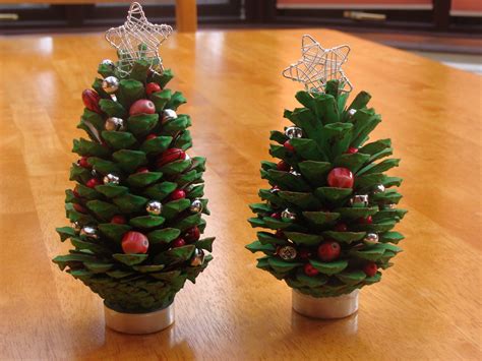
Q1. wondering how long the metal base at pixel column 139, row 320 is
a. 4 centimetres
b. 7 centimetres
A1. a

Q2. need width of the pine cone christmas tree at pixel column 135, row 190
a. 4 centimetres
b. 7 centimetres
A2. b

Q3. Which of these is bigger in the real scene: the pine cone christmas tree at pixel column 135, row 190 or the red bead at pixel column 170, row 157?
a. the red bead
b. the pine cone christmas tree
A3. b

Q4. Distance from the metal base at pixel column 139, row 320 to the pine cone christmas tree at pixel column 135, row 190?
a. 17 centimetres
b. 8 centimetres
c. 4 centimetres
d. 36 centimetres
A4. b

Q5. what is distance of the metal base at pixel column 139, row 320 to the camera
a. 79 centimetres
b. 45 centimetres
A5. a

